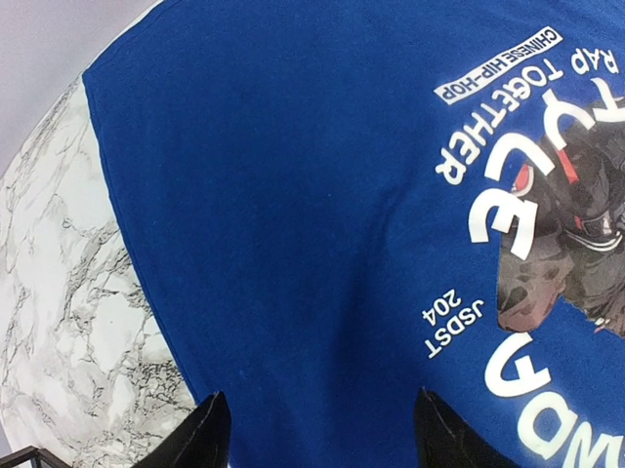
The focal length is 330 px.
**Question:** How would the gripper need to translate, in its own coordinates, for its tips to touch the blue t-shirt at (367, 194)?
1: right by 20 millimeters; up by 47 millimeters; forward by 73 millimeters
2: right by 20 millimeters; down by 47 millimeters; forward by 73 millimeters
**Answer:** 1

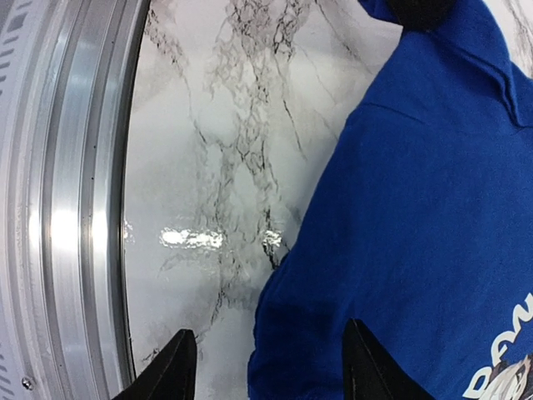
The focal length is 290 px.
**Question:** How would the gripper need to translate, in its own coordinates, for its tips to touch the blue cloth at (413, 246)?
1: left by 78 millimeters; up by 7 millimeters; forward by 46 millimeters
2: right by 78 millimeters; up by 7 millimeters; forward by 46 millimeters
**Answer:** 2

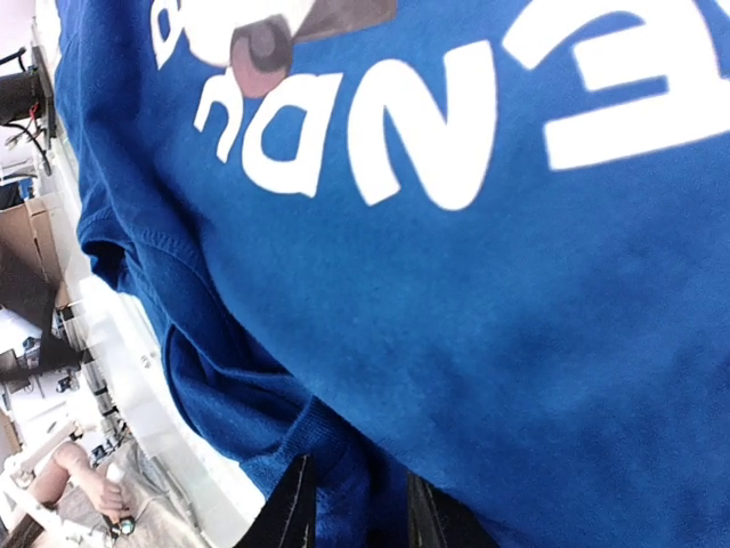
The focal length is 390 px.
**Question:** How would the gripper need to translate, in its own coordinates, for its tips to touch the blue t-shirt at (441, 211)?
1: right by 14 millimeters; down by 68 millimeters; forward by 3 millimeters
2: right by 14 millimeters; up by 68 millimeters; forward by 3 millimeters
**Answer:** 2

